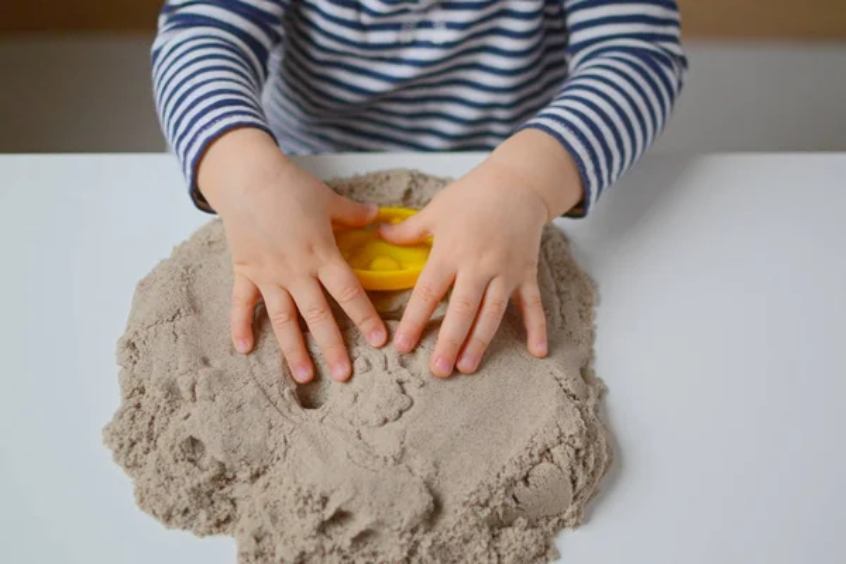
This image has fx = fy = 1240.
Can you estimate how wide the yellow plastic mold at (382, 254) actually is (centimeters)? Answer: My estimate is 5 centimeters.
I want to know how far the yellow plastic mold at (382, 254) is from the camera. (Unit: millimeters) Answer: The depth is 601 millimeters.
